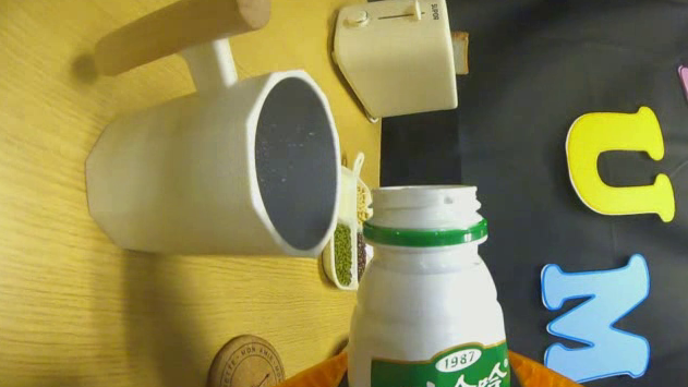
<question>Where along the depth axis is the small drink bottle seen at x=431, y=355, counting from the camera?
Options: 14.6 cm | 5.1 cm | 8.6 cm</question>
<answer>8.6 cm</answer>
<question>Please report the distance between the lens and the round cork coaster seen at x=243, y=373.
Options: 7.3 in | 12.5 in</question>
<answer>7.3 in</answer>
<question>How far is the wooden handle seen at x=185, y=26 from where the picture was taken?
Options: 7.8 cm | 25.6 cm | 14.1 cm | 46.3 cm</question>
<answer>7.8 cm</answer>
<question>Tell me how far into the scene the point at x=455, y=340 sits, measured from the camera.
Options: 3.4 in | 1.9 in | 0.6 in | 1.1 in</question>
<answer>3.4 in</answer>
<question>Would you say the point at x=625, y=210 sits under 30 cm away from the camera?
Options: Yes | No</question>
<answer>No</answer>
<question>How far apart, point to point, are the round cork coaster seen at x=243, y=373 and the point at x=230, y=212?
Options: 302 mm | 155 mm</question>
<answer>155 mm</answer>
